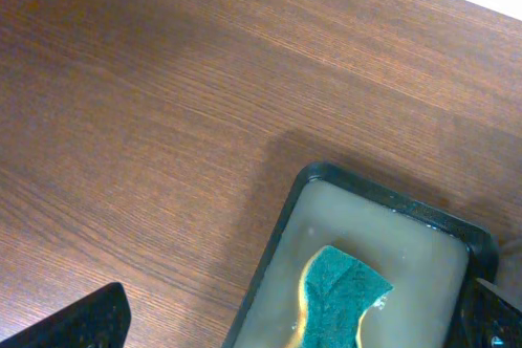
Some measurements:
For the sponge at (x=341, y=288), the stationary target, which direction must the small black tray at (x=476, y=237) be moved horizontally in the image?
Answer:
left
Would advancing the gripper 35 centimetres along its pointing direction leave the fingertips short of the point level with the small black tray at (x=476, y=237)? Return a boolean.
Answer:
false
